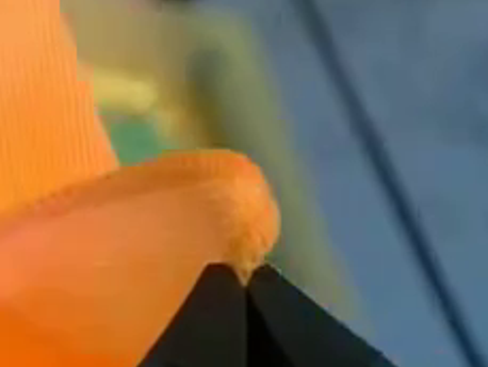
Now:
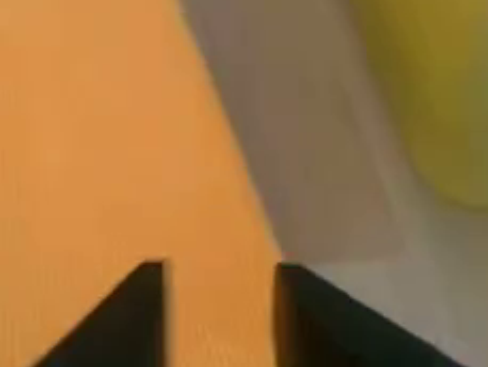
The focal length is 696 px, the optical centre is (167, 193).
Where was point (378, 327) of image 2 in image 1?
on the gripper
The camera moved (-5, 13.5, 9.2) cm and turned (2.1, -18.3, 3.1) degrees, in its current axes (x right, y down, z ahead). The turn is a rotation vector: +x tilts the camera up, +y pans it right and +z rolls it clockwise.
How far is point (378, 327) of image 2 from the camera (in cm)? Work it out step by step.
In image 1: it moves with the camera, so can't triangulate
Depth by eye ≈ 8.4 cm
